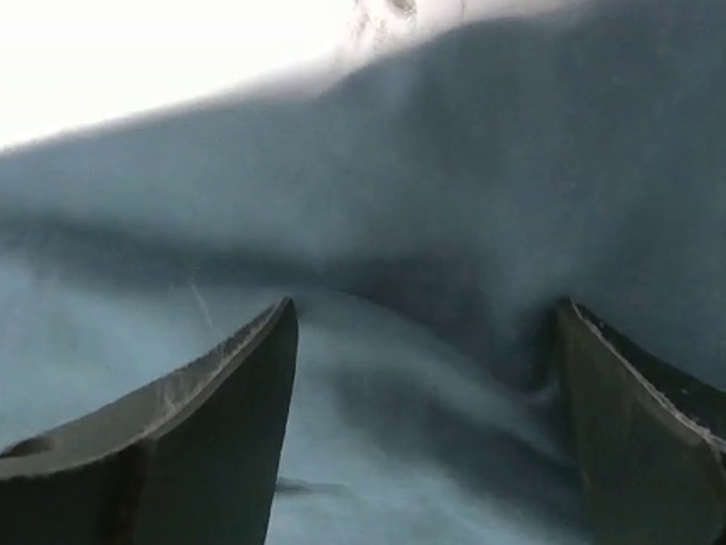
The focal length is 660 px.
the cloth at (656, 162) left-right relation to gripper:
right
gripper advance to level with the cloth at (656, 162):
1.6 centimetres
